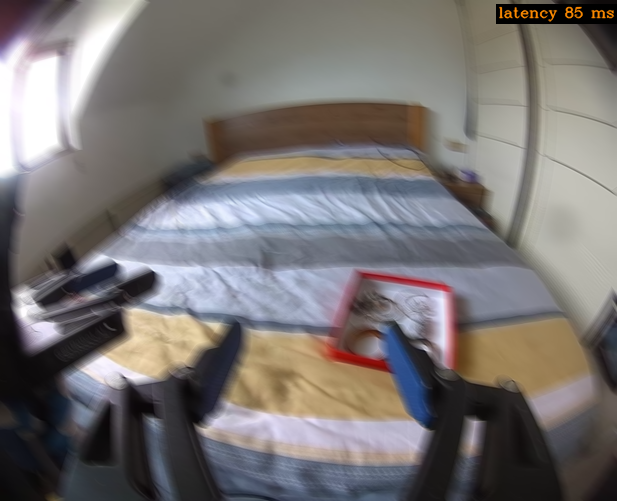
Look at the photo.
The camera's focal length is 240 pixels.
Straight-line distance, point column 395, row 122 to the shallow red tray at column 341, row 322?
Roughly 1.779 metres in a straight line.

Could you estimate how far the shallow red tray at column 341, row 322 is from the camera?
Its depth is about 0.420 metres.

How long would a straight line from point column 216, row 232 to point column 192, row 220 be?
Roughly 0.242 metres in a straight line.

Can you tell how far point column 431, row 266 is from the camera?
That's 0.541 metres.

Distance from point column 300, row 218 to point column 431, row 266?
Around 0.484 metres.

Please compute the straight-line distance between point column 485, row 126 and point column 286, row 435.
I get 2.185 metres.

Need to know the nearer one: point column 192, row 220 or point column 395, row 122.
Point column 192, row 220 is nearer.

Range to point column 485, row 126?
I'd say 1.283 metres.

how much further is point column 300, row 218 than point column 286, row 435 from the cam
Close to 0.580 metres.

